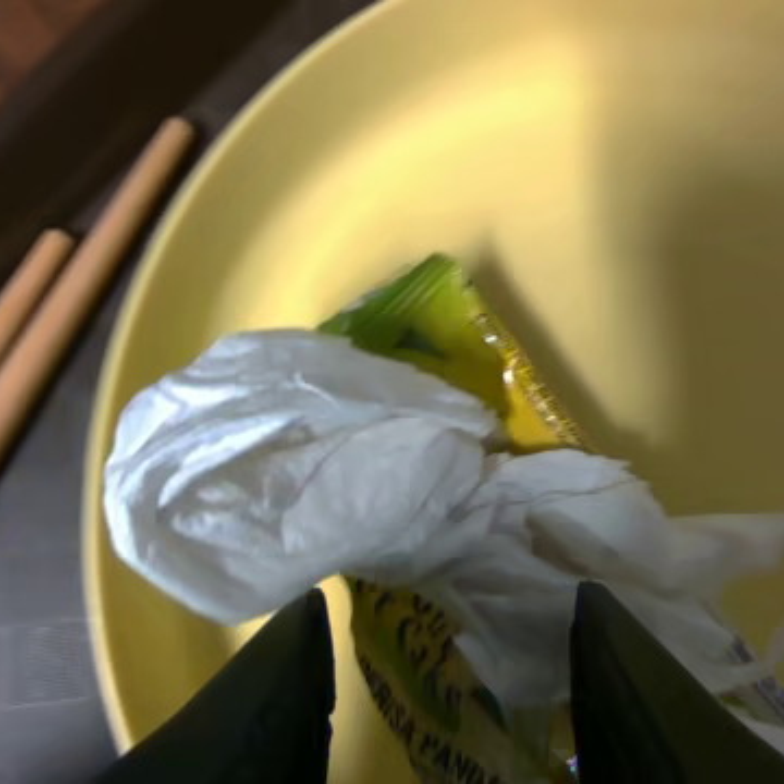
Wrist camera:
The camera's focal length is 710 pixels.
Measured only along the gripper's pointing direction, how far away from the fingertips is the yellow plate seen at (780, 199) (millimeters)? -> 67 mm
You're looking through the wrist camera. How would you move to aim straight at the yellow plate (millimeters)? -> 66 mm to the right; 48 mm up
